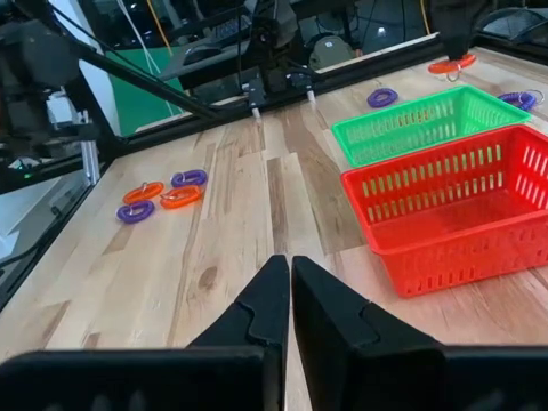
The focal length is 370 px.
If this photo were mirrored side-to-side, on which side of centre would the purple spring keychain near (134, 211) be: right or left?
right

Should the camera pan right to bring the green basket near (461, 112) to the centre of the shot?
yes

